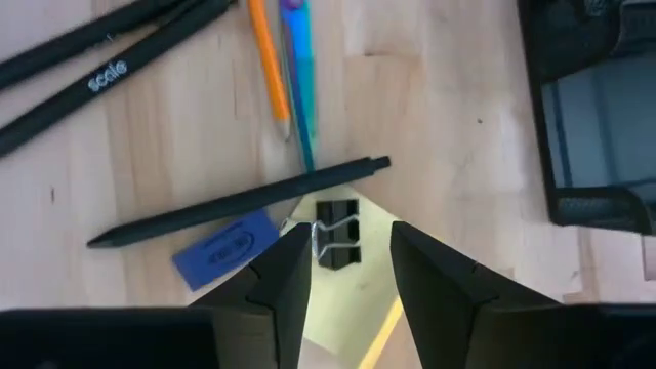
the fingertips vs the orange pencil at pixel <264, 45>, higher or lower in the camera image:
lower
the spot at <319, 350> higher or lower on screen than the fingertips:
lower
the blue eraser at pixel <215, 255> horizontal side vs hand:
left
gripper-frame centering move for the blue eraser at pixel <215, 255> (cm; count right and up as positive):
(-6, -3)
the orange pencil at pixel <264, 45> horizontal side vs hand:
left
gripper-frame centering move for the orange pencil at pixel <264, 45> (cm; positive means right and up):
(-4, 6)
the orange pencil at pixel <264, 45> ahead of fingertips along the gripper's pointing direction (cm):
8
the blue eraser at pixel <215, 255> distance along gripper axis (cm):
4
